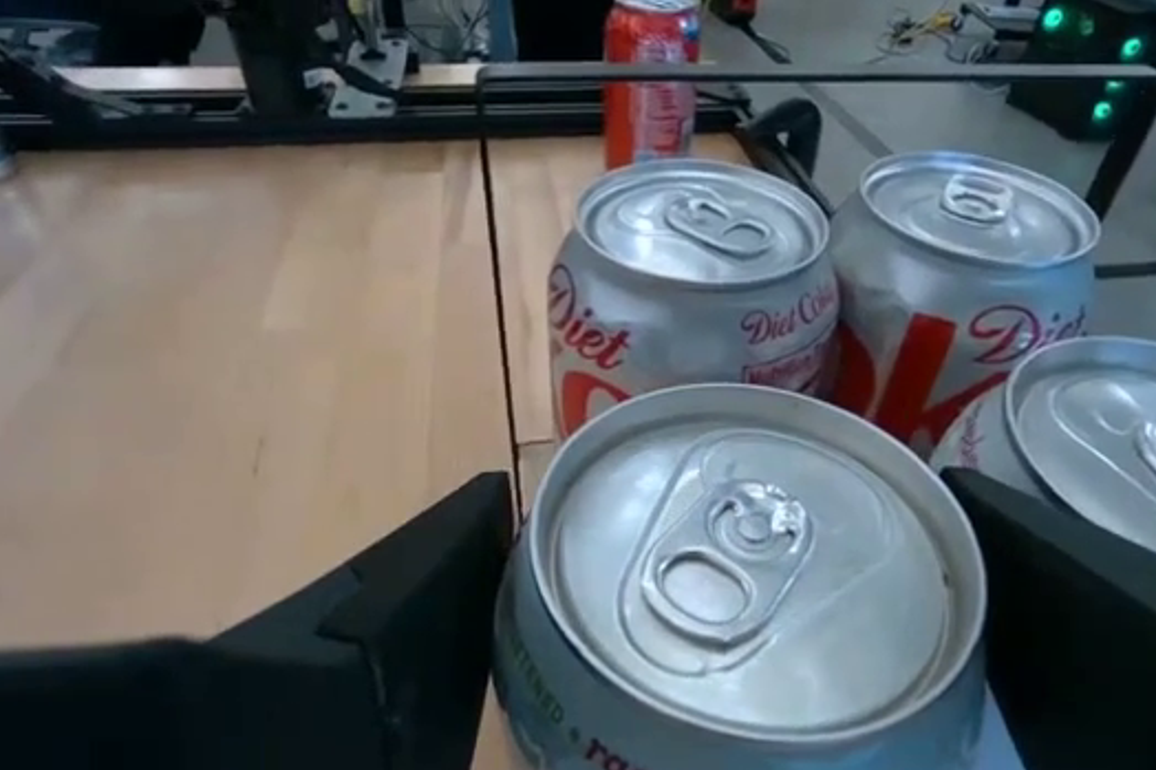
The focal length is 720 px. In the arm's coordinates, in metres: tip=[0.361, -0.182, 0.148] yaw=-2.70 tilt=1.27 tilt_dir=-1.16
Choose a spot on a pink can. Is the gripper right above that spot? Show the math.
Pink can: at (744, 557)
Where the gripper would land: (721, 512)
Gap right in the picture ≈ 0.000 m
Gap up in the picture ≈ -0.020 m
Picture right, in the arm's axes = (cos(yaw), sin(yaw)) = (cos(-2.70), sin(-2.70)) = (-0.904, -0.427)
Picture up, in the arm's axes = (-sin(yaw), cos(yaw)) = (0.427, -0.904)
Move = gap right * picture right + gap up * picture up = 0.000 * (-0.904, -0.427) + (-0.020) * (0.427, -0.904) = (-0.009, 0.018) m
Goal = tip + move = (0.361, -0.182) + (-0.009, 0.018) = (0.352, -0.164) m
Length of the move = sqrt((-0.009)^2 + 0.018^2) = 0.02012 m
Lined up (within 0.02 m)? 0.02012 >= 0.02, so no
